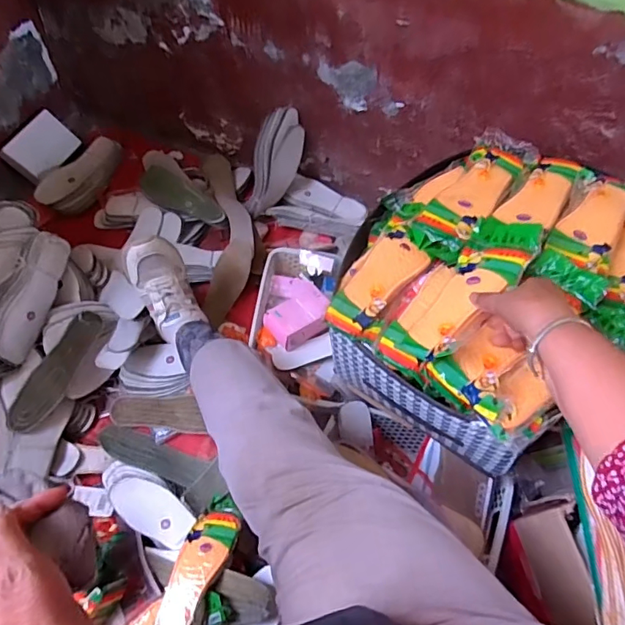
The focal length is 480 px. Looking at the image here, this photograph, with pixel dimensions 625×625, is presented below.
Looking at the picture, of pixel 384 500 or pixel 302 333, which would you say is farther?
pixel 302 333

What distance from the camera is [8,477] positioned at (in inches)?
14.69

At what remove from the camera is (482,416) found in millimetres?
511

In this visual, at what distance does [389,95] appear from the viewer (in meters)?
0.903

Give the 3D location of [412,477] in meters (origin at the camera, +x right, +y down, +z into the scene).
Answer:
(0.161, 0.266, 0.777)

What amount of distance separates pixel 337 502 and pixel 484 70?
2.402ft

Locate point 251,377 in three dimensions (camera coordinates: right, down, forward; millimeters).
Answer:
(-80, 85, 627)

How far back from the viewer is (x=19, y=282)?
2.700 feet

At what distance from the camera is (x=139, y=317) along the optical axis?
2.843 feet

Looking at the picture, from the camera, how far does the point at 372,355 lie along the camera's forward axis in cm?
58.8

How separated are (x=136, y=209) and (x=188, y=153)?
238 mm

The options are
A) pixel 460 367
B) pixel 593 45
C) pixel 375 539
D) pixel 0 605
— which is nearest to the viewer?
pixel 0 605

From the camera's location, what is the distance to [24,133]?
1.104m

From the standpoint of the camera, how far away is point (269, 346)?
2.733ft

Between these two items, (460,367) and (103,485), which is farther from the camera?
(103,485)

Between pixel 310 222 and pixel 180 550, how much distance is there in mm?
667

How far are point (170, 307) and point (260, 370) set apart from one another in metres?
0.248

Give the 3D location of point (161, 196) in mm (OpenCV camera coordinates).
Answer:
(-333, -256, 1058)

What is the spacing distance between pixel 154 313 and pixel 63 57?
741mm

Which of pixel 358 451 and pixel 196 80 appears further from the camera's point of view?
pixel 196 80

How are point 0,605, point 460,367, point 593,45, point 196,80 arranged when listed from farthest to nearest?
point 196,80 > point 593,45 > point 460,367 > point 0,605

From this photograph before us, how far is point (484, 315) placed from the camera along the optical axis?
21.20 inches

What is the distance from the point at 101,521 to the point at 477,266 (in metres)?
0.681
